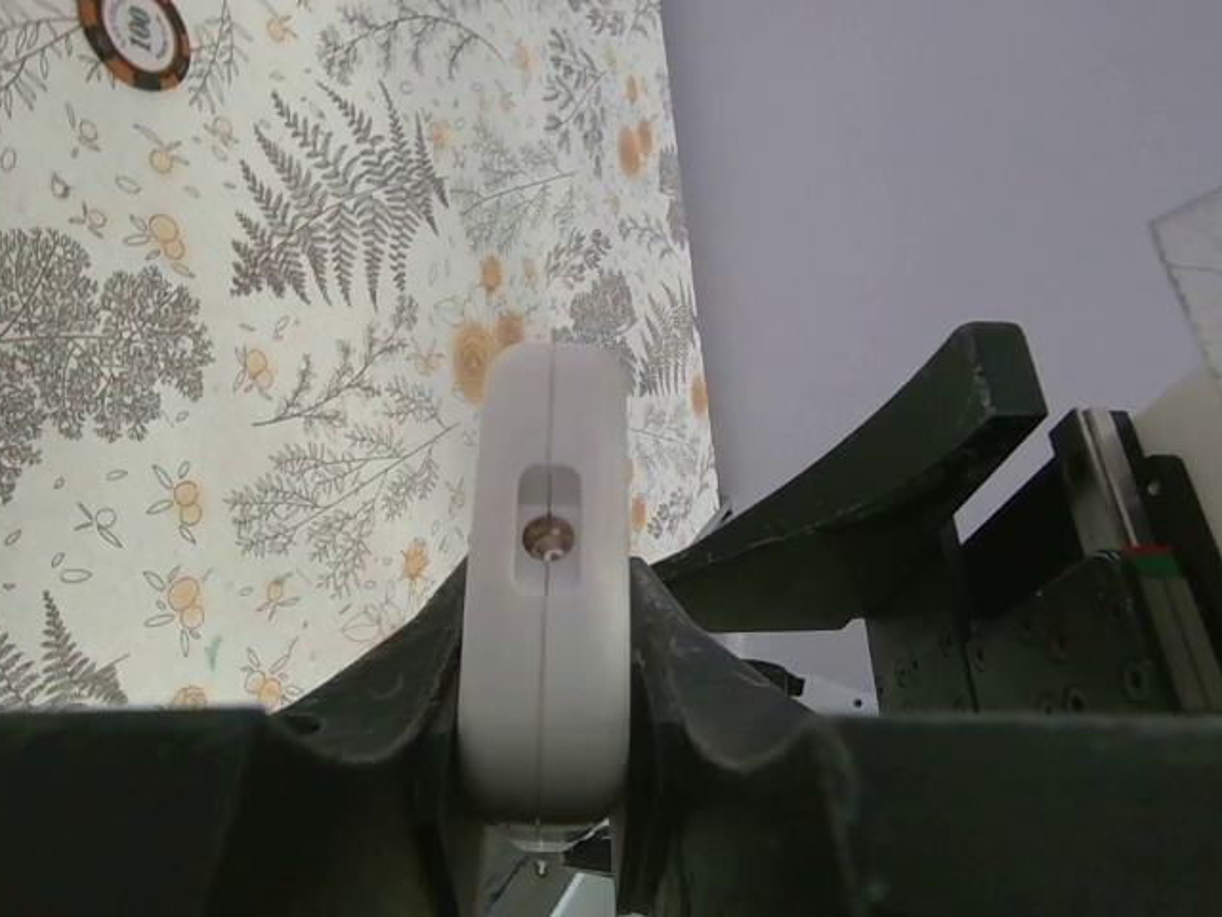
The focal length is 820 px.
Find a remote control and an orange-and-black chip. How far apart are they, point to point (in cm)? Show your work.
Remote control: pixel (545, 554), depth ≈ 8.2 cm
Orange-and-black chip: pixel (134, 35), depth ≈ 28.3 cm
Difference in the image plane ≈ 21.9 cm
Depth difference = 28.3 - 8.2 = 20.1 cm
Total distance = √(difference in the image plane² + depth difference²) = √(21.9² + 20.1²) = 29.7 cm
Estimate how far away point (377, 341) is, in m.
0.39
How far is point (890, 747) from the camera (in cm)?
3.2
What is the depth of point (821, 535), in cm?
16.8
